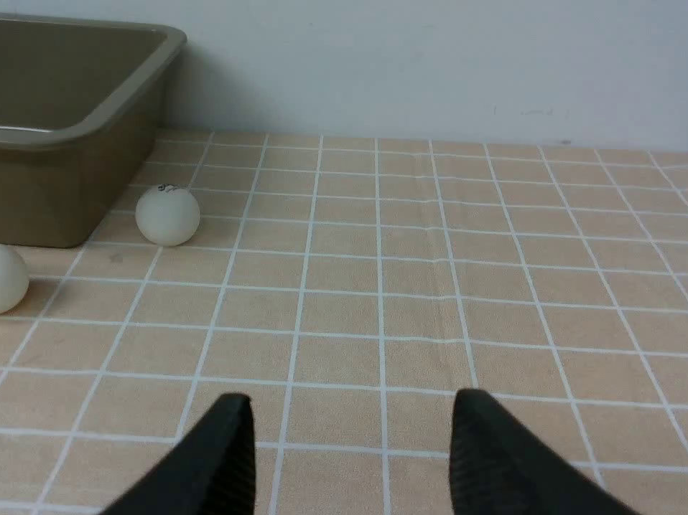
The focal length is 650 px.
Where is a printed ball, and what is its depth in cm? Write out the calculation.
Pixel: (166, 205)
Edges: (136, 205), (198, 225)
Size in pixels = sqrt((198 - 136)^2 + (225 - 205)^2) = 65 px
True size ≈ 4.0 cm
Depth = focal length * true size / size in pixels = 650 * 4.0 / 65 = 40.0 cm
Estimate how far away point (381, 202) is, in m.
0.492
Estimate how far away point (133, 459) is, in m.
0.292
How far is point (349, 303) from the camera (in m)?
0.390
